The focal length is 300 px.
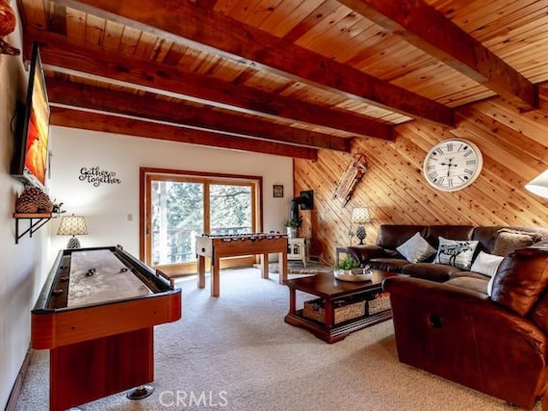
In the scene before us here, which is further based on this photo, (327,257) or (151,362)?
(327,257)

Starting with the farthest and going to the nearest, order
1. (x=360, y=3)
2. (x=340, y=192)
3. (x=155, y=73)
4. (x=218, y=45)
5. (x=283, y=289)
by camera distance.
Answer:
1. (x=340, y=192)
2. (x=283, y=289)
3. (x=155, y=73)
4. (x=218, y=45)
5. (x=360, y=3)

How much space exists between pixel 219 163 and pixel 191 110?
199 centimetres

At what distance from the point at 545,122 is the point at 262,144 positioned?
406cm

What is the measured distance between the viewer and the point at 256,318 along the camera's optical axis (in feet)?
10.8

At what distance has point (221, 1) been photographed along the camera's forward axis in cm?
202

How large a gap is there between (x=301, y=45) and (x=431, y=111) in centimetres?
233

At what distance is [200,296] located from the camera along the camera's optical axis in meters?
4.07

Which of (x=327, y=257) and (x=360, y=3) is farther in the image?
(x=327, y=257)

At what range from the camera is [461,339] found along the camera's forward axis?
195 cm

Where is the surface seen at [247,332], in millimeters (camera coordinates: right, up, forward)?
(-254, -1227, 2916)

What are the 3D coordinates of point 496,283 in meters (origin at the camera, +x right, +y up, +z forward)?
(1.30, -0.46, 1.83)

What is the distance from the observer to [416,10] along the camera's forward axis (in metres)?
2.03

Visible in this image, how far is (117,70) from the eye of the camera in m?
2.66

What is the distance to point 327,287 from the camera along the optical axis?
9.65 feet

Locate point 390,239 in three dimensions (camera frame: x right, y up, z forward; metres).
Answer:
(1.84, -0.54, 4.89)

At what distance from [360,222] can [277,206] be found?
6.94ft

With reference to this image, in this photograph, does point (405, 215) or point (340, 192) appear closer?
point (405, 215)

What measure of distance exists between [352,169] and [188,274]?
365 cm

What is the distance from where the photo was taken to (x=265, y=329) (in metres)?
2.98

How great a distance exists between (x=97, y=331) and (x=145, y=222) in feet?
13.3

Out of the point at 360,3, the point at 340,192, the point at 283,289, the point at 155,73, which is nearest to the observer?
the point at 360,3

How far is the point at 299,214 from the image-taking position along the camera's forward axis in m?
6.83
